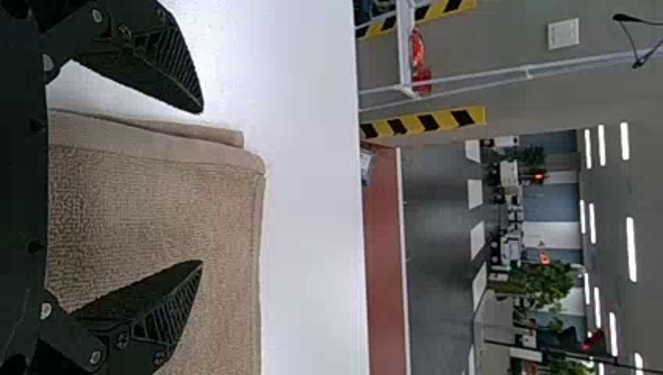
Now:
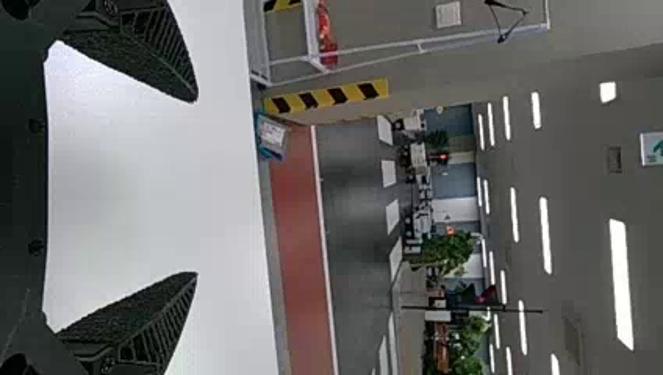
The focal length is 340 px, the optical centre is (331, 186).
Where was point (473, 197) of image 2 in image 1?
[574, 222]
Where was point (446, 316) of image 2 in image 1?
[536, 356]
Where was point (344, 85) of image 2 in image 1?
[436, 111]
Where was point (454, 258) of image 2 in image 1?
[549, 292]
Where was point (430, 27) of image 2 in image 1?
[541, 48]
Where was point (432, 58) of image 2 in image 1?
[540, 82]
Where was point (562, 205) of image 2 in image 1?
out of view
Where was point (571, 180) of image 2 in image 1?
out of view
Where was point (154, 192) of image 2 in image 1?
[271, 327]
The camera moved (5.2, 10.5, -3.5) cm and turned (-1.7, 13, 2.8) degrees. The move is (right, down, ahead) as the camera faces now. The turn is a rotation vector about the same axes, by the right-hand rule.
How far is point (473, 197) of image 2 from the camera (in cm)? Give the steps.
In image 1: (574, 222)
Lens distortion: small
With the camera's turn undone = (574, 222) rotated by (1.7, -13, -2.8) degrees = (473, 199)
Disparity in y = 199 - 197 = 2 px, too small to triangulate
Depth by eye ≈ 1051.2 cm
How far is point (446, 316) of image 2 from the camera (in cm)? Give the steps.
In image 1: (536, 356)
Lens distortion: small
With the camera's turn undone = (536, 356) rotated by (1.7, -13, -2.8) degrees = (447, 320)
Disparity in y = 320 - 316 = 4 px, too small to triangulate
Depth by eye ≈ 1197.9 cm
